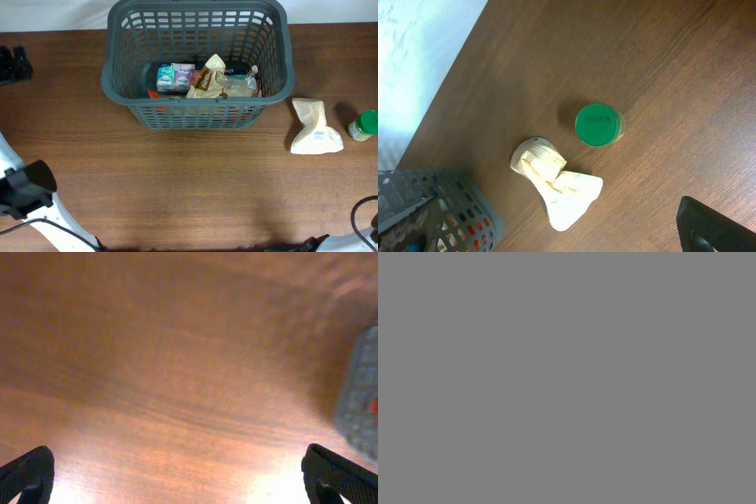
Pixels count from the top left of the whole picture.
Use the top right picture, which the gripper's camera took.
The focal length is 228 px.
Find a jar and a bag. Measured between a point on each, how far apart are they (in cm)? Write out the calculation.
Jar: pixel (598, 125), depth ~ 34.4 cm
Bag: pixel (559, 188), depth ~ 39.8 cm
Gap in the image plane ~ 12.6 cm
Depth gap = 39.8 - 34.4 = 5.4 cm
Total distance = sqrt(gap in the image plane**2 + depth gap**2) = sqrt(12.6**2 + 5.4**2) = 13.7 cm
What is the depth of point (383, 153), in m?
0.62
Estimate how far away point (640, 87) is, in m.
0.40
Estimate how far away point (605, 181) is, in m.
0.42
